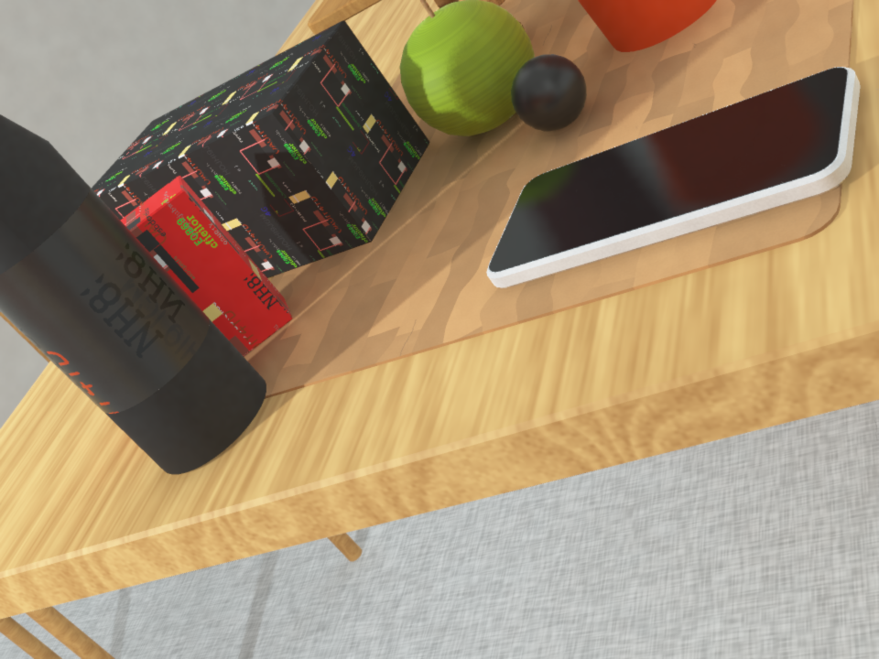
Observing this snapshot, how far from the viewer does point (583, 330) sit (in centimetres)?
37.8

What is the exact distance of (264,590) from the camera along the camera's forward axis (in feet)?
6.27

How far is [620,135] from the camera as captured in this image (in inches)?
18.54

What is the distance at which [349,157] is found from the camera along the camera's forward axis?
54.2 centimetres

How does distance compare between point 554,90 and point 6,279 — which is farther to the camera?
point 554,90

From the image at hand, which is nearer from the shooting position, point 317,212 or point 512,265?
point 512,265

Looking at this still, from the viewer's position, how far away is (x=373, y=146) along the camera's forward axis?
0.56m

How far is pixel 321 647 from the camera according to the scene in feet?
5.59

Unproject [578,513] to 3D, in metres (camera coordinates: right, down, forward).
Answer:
(0.203, 0.270, 1.593)

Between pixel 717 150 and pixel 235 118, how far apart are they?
24.8 centimetres

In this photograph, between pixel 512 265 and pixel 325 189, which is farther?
pixel 325 189

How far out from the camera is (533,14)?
0.66 m

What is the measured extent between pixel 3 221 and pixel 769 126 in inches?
11.12

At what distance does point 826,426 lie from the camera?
1.44 metres

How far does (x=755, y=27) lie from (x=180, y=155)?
280mm

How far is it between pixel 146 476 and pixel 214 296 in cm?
8.9

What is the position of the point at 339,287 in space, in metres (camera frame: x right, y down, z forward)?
(-0.048, -0.020, 0.524)
